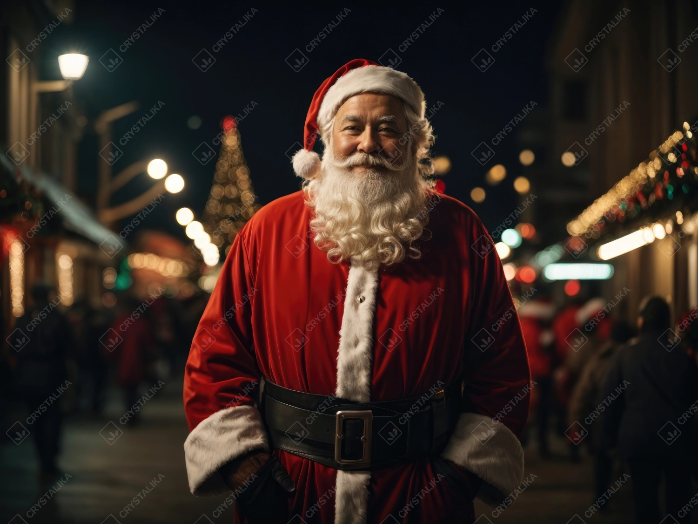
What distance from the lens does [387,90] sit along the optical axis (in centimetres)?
307

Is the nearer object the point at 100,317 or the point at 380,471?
the point at 380,471

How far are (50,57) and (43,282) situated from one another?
1200 cm

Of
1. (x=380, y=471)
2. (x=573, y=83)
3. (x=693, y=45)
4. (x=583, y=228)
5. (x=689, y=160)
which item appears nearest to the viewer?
(x=380, y=471)

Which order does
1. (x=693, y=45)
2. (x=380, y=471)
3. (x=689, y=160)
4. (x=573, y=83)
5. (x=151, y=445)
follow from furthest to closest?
1. (x=573, y=83)
2. (x=693, y=45)
3. (x=151, y=445)
4. (x=689, y=160)
5. (x=380, y=471)

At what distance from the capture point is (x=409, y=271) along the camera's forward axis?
2908 millimetres

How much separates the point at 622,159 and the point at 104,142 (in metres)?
13.3

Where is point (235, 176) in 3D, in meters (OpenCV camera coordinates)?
(-5.62, -4.21, 37.22)

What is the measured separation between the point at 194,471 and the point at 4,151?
12608 mm

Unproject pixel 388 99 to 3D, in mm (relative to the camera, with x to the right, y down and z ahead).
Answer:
(161, -657, 3051)

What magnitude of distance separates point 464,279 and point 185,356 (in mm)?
15971

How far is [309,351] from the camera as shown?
2.80 meters

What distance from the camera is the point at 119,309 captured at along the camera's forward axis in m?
13.0

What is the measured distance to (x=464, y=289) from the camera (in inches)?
114

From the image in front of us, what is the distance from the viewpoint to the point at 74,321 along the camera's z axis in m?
14.0

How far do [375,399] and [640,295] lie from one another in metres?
16.1

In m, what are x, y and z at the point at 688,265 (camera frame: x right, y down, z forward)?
(5.69, 0.05, 12.63)

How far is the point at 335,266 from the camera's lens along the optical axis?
2.93 metres

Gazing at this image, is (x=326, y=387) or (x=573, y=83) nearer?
(x=326, y=387)

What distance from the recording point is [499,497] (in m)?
2.93

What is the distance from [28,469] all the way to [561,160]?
27547 millimetres

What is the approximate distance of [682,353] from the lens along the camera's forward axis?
19.3ft

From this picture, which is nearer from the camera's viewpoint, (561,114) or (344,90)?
(344,90)
